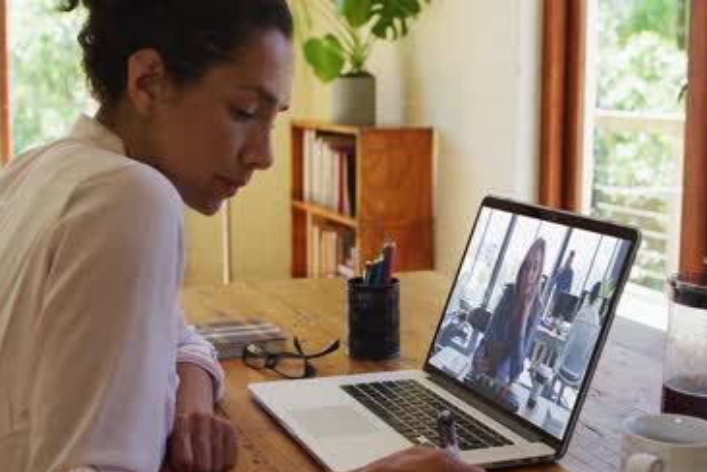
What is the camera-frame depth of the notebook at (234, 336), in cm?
163.6
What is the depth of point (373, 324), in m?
1.581
